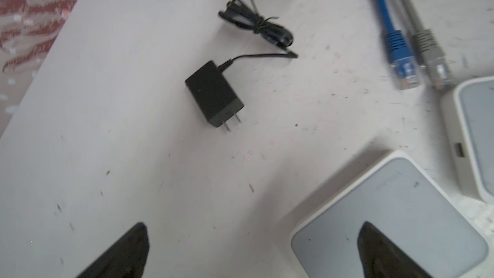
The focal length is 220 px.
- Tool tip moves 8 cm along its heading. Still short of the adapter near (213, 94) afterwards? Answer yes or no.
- yes
